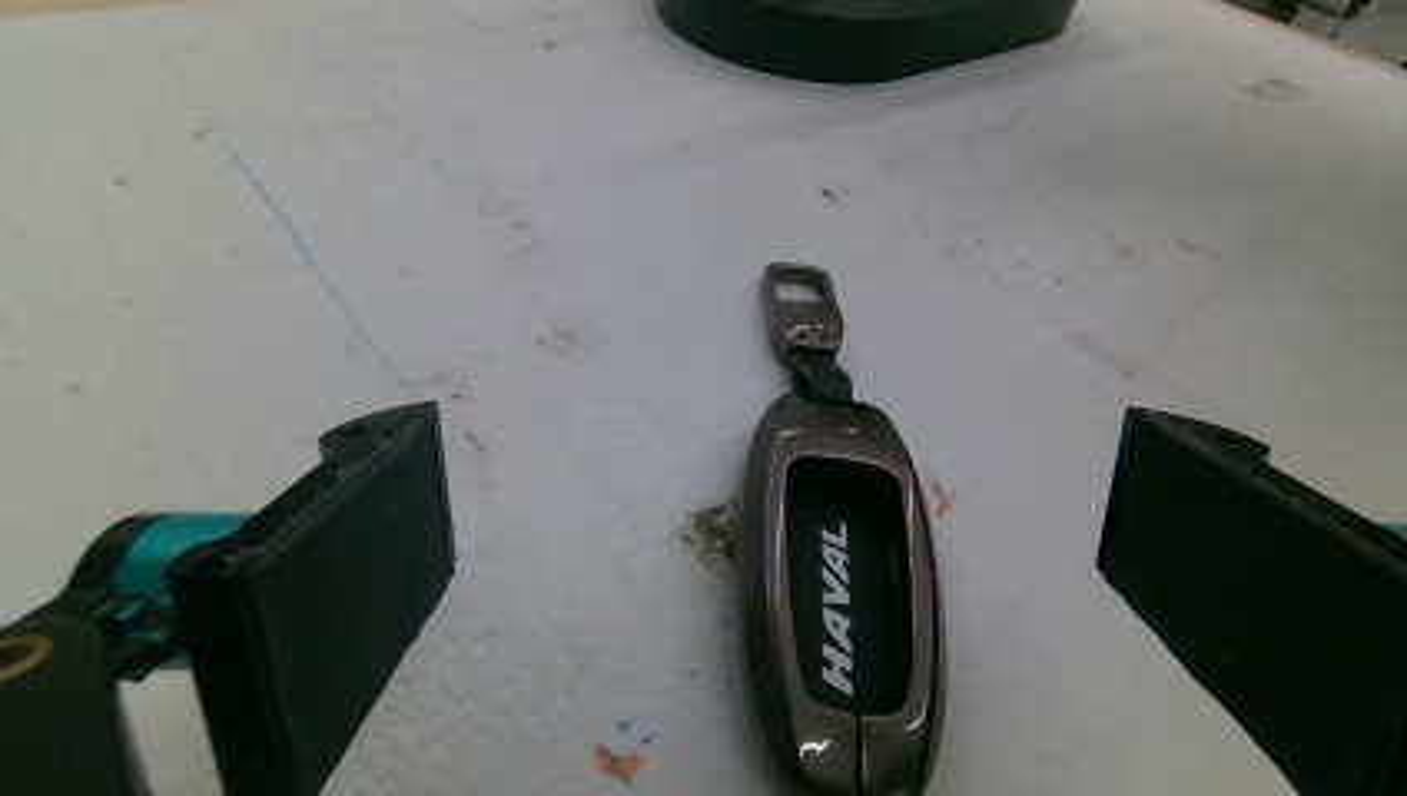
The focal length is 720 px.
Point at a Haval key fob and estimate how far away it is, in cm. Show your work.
Location: (837, 562)
Edge pixels: (742, 538), (927, 521)
Apparent size = √((927 - 742)² + (538 - 521)²) = 186 px
Physical size ≈ 4.1 cm
Distance from the camera = focal length × physical size / apparent size = 720 × 4.1 / 186 = 15.9 cm
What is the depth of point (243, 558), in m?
0.057
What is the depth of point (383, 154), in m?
0.254
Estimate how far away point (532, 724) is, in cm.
13.3
